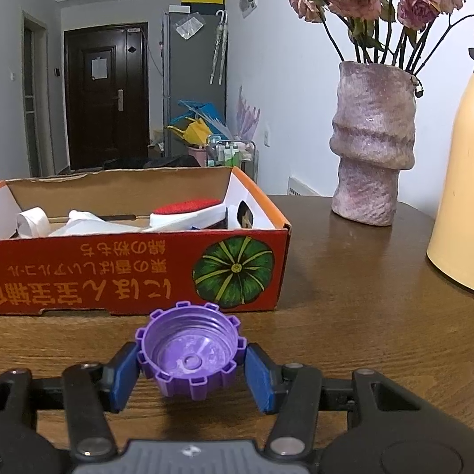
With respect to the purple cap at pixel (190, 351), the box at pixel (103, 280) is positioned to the left in the frame.
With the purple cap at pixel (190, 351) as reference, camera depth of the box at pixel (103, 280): farther.
